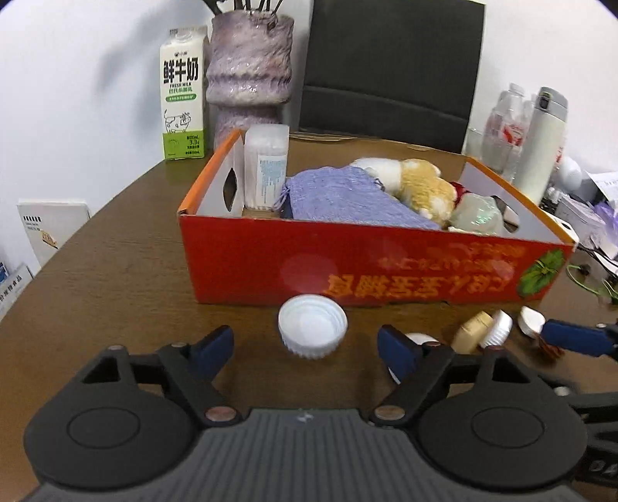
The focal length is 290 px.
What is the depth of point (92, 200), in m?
0.616
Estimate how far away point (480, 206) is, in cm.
25.5
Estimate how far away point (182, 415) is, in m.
0.055
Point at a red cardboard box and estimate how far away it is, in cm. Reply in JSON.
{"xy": [371, 267], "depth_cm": 17.7}
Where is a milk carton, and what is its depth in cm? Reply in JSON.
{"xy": [182, 93], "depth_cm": 37.6}
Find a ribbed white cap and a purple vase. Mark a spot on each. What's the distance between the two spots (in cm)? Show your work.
Ribbed white cap: pixel (312, 331), depth ≈ 16.4 cm
Purple vase: pixel (249, 73), depth ≈ 33.7 cm
Gap in the image plane ≈ 31.1 cm
Depth gap = 33.7 - 16.4 = 17.3 cm
Total distance = √(gap in the image plane² + depth gap²) = √(31.1² + 17.3²) = 35.6 cm
